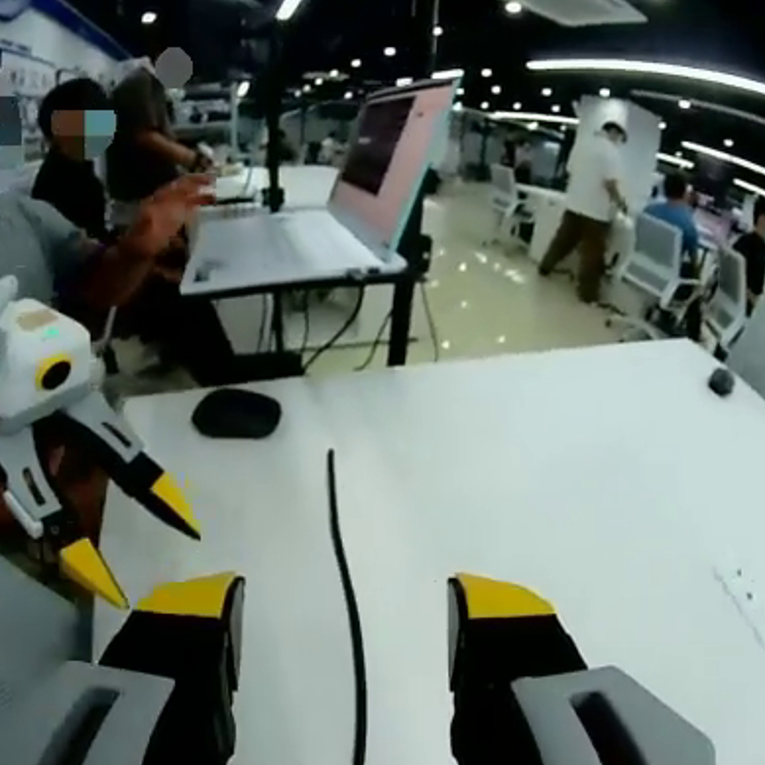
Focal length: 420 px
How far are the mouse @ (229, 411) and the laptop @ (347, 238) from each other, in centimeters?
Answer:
Roughly 30.3 centimeters
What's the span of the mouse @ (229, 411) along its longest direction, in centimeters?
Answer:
Roughly 9.9 centimeters
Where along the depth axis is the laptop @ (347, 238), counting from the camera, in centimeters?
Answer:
Roughly 57.7 centimeters
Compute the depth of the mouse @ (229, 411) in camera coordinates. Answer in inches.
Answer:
Roughly 17.7 inches
